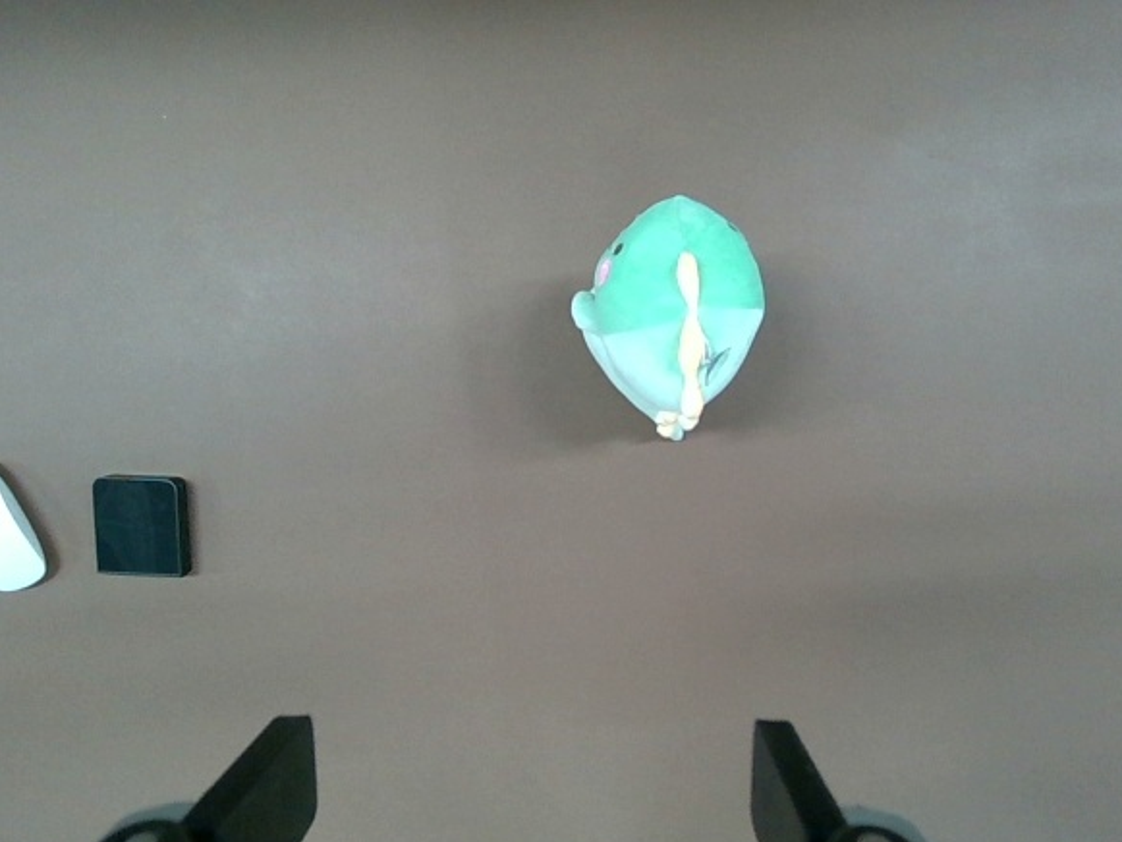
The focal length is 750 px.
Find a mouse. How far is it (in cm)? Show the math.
Pixel: (2, 545)
Edges: (6, 485), (6, 589)
Size in the image = 589 - 485 = 104 px
Real size ~ 9.0 cm
Depth = focal length * real size / size in the image = 750 * 9.0 / 104 = 64.9 cm
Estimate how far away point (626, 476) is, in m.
0.620
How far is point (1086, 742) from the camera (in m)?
0.641
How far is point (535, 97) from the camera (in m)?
0.581
